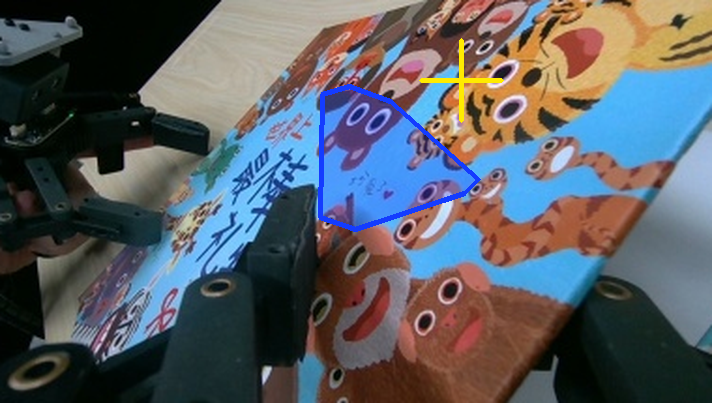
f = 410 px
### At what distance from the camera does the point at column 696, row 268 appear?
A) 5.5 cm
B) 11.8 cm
B

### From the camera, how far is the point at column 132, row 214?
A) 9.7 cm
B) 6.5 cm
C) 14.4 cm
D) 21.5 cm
D

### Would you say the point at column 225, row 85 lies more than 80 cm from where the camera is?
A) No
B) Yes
A

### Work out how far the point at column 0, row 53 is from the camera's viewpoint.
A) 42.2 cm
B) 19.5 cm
B

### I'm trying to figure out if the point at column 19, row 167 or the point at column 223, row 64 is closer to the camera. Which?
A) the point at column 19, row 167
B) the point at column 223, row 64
A

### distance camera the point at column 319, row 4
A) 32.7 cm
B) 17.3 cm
A

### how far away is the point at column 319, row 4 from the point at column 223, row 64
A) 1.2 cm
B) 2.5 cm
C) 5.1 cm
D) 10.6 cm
D

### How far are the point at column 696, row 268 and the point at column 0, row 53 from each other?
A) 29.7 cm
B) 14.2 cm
A

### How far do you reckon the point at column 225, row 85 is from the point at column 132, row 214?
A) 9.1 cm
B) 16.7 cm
B

